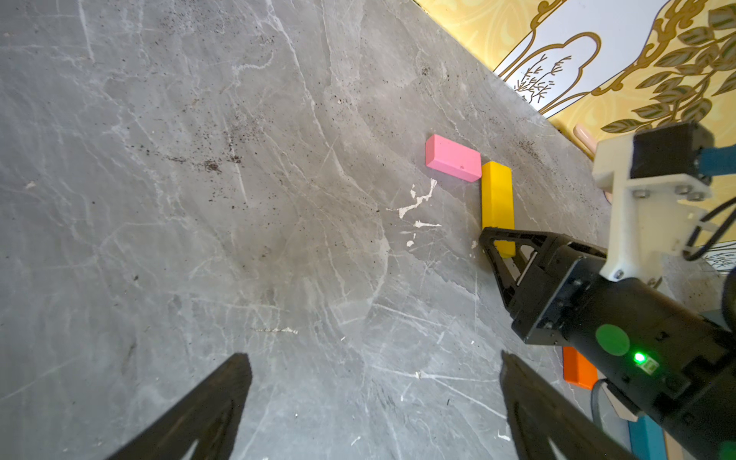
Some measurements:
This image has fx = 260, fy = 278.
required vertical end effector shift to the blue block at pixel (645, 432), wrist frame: Down 20 cm
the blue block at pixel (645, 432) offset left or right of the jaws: Right 27 cm
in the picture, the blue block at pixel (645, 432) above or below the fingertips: Below
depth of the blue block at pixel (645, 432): 26 cm
